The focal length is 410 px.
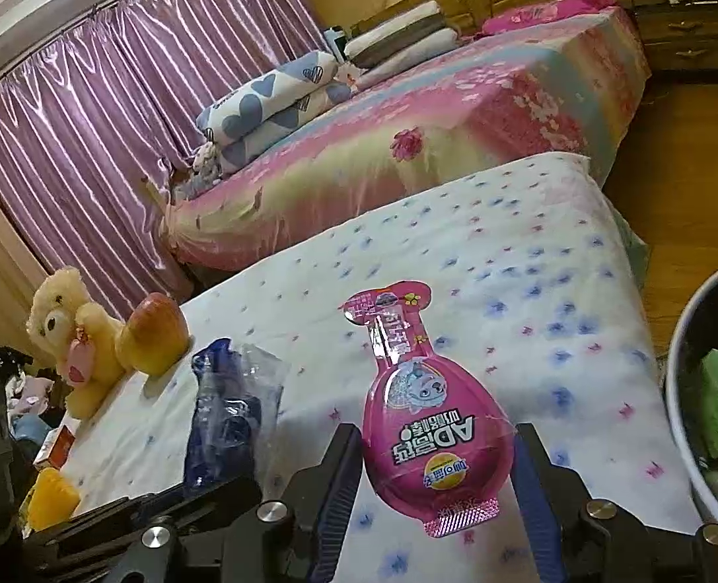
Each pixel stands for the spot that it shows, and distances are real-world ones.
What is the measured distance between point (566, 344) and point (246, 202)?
3.677 ft

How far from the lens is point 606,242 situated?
0.686 ft

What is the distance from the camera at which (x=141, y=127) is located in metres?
2.15

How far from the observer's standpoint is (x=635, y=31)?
1.37 meters

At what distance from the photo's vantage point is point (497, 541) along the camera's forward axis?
120 millimetres

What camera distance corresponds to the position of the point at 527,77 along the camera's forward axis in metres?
0.71

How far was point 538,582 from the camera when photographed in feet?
0.33

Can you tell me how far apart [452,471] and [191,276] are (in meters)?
2.48

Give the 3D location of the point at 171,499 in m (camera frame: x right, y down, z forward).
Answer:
(-0.087, 0.087, 0.150)

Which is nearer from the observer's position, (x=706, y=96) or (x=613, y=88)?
(x=613, y=88)

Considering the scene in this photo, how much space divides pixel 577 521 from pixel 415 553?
9.3cm

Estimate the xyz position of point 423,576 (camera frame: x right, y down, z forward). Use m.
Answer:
(0.020, 0.105, 0.124)

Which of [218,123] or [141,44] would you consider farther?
[141,44]

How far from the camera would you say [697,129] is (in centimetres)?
104.3

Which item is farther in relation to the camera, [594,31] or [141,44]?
[141,44]

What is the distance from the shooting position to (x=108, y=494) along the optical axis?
308mm

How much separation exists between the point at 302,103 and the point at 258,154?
29.9cm
